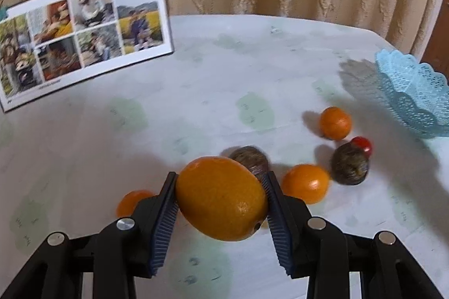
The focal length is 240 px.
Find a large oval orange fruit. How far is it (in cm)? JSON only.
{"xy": [222, 197], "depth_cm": 9.3}
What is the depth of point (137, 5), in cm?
32.2
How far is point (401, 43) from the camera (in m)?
0.832
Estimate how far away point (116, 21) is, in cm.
31.3
